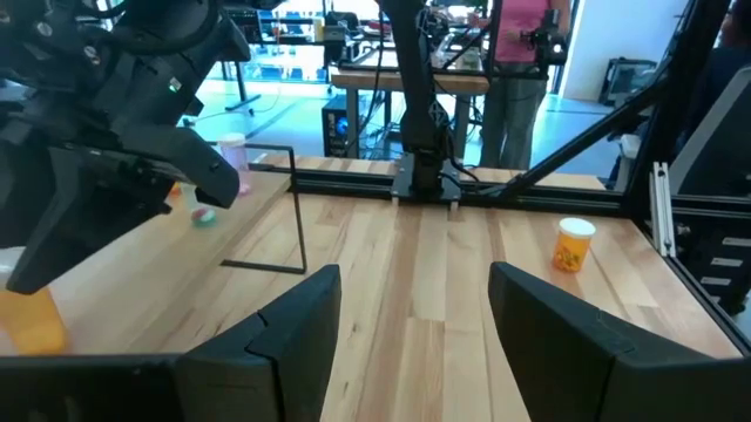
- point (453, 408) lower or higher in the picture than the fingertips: lower
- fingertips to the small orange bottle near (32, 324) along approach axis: 8.7 centimeters
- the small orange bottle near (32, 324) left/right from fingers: 21.2 centimeters left
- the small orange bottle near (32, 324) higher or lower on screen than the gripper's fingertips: lower
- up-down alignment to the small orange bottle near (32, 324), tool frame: 7.9 centimeters down
